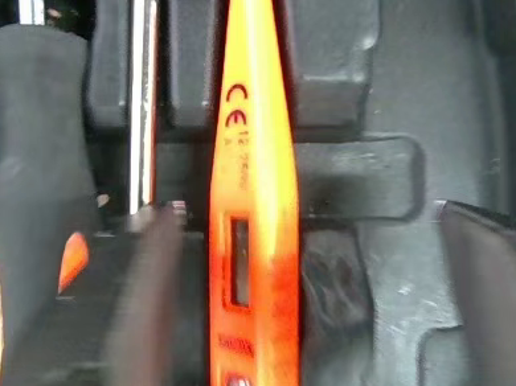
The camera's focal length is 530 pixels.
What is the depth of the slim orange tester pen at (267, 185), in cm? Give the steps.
Actual span ≈ 1.7 cm
Opposite edges: (211, 185), (298, 185)
Span in the image = 298 - 211 = 87 px
Depth = focal length × actual span / span in the image = 530 × 1.7 / 87 = 10.4 cm
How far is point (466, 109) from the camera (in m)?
0.120
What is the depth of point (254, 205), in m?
0.096
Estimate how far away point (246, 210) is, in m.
0.097
